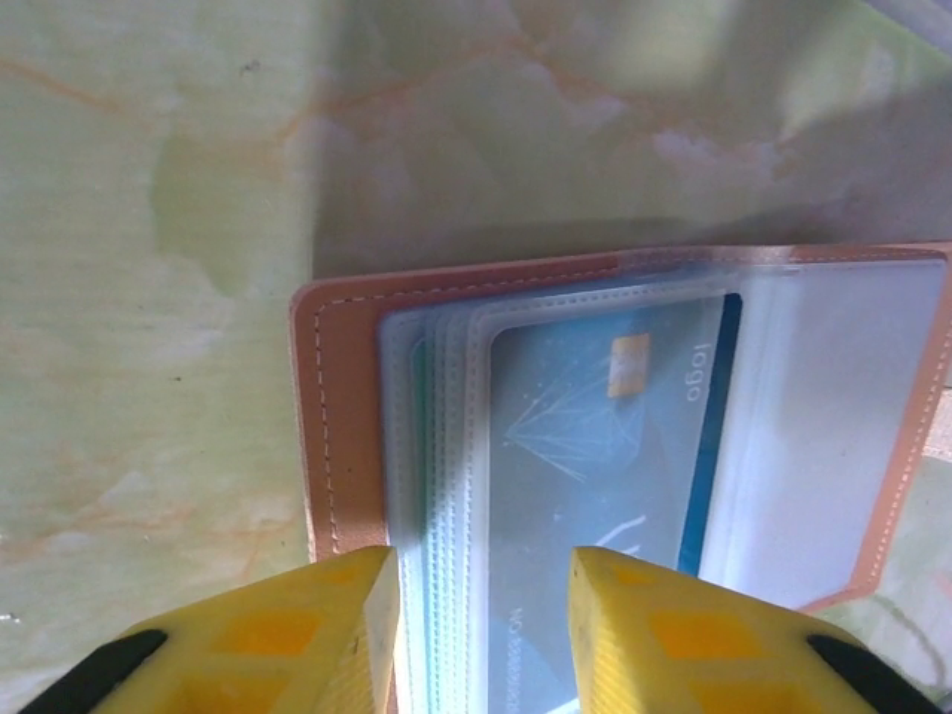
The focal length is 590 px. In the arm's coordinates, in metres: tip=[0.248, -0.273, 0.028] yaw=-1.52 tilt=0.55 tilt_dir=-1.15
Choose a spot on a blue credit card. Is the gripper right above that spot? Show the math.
Blue credit card: at (600, 408)
Spot straight below the gripper: (476, 532)
Gap right in the image ≈ 0.023 m
Gap up in the image ≈ 0.018 m
Image right, in the arm's axes = (cos(yaw), sin(yaw)) = (cos(-1.52), sin(-1.52)) = (0.051, -0.999)
Image up, in the arm's axes = (-sin(yaw), cos(yaw)) = (0.999, 0.051)
Move = gap right × image right + gap up × image up = 0.023 × (0.051, -0.999) + 0.018 × (0.999, 0.051) = (0.019, -0.022) m
Goal = tip + move = (0.248, -0.273) + (0.019, -0.022) = (0.267, -0.295) m
Distance to move = √(0.019² + (-0.022)²) = 0.029 m
Lined up (within 0.02 m)? 0.029 ≥ 0.02, so no
